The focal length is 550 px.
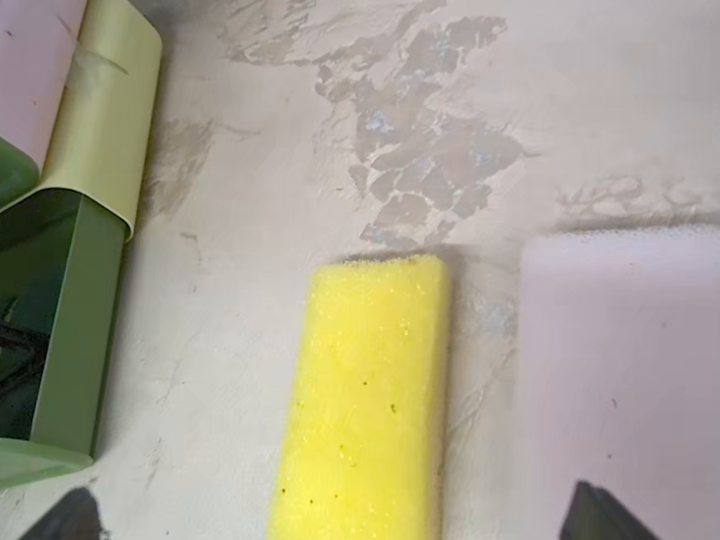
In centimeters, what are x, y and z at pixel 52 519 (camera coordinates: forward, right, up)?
(8.6, -4.7, -3.5)

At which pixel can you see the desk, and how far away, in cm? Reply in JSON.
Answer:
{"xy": [579, 25], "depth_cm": 28.9}

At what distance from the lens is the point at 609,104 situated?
0.862ft

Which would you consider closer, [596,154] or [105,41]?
[596,154]

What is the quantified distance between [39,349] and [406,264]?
0.220m

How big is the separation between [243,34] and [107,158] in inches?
6.02

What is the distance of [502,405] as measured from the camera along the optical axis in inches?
9.28

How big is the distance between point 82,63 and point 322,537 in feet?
1.086

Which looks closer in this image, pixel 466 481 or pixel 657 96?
pixel 466 481

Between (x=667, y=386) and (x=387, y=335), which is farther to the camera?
(x=387, y=335)

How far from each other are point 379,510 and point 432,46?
0.243 m

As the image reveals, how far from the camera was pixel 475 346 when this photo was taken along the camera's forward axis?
25.0cm

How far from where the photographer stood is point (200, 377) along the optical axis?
12.39 inches

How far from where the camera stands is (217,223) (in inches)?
14.14

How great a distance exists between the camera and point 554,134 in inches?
10.65

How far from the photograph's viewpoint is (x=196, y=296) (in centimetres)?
34.1

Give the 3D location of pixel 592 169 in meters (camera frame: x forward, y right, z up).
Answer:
(0.255, 0.105, 0.044)

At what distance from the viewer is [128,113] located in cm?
39.9
